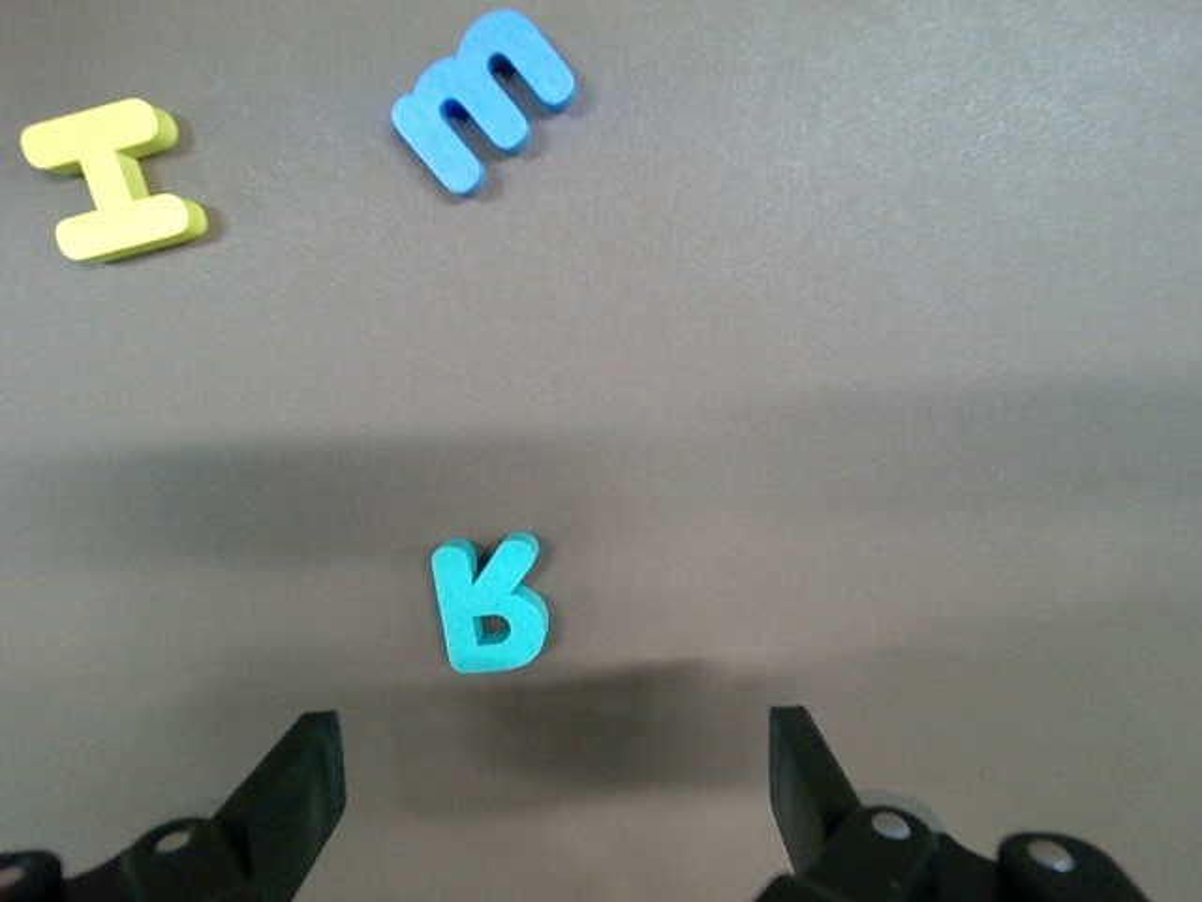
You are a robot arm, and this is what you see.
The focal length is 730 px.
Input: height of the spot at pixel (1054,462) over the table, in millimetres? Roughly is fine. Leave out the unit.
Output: 0
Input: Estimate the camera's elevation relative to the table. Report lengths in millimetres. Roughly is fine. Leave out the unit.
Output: 172
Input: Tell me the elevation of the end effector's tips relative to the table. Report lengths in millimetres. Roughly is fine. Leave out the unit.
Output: 23
